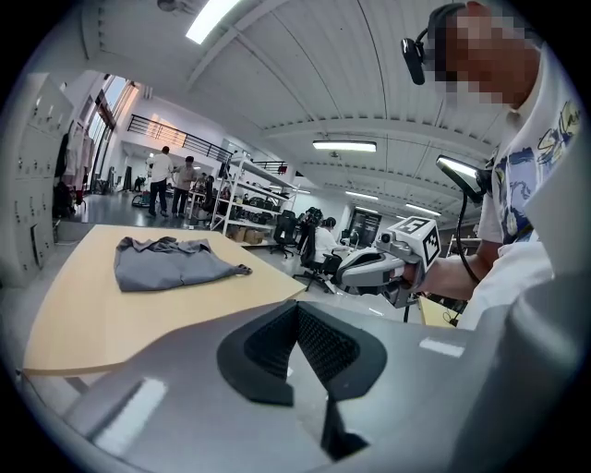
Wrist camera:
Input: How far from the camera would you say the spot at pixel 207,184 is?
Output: approximately 2.88 metres
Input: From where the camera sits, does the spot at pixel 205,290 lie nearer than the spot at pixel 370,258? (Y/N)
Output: N
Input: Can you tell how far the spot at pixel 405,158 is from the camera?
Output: approximately 2.18 metres
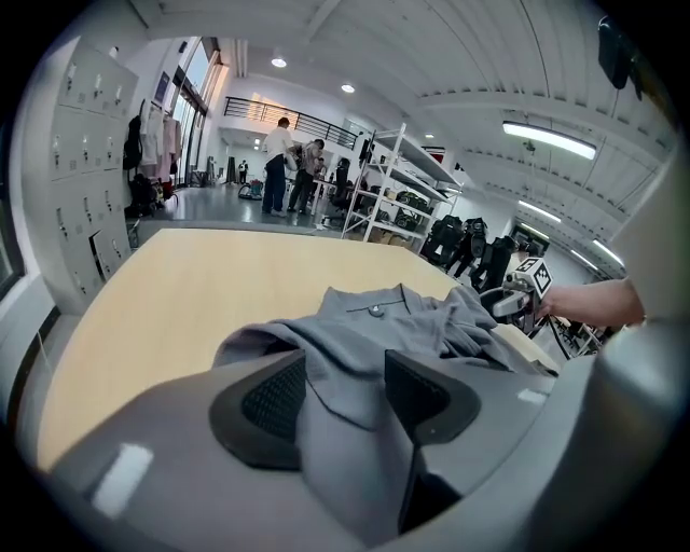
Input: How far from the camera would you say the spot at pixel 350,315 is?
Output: approximately 0.25 metres
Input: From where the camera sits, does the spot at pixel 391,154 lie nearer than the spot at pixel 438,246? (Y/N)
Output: Y
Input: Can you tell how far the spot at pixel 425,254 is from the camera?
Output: approximately 2.77 metres
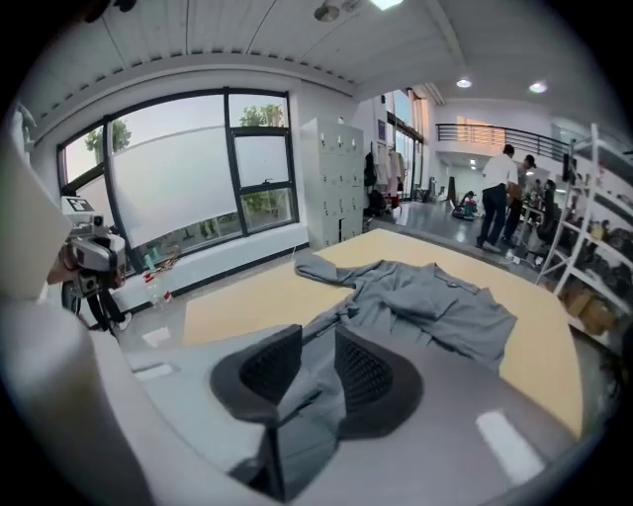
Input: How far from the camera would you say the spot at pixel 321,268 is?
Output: approximately 0.48 metres
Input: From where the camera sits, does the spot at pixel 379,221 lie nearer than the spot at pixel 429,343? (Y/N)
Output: N
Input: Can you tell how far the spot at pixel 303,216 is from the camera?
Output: approximately 2.45 metres
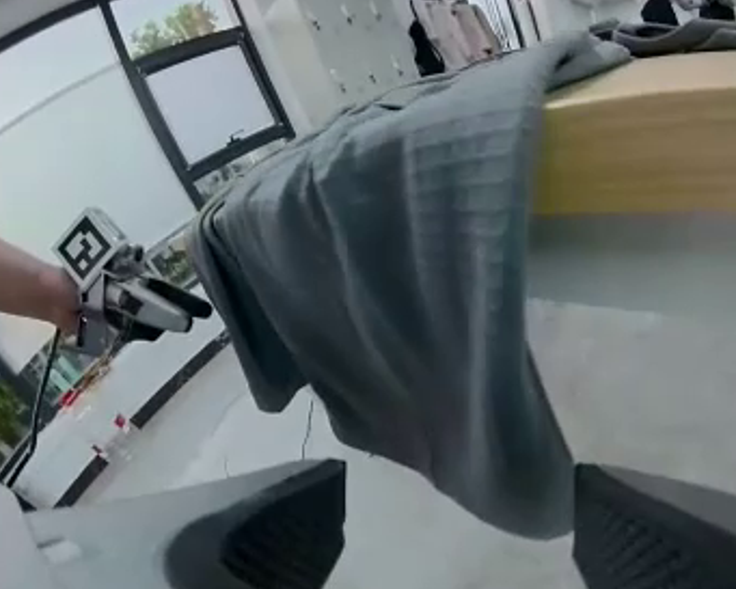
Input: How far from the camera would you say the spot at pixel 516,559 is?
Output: approximately 0.50 metres
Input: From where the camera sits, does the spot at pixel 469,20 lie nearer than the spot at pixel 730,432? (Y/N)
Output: N
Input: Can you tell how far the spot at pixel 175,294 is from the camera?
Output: approximately 0.41 metres
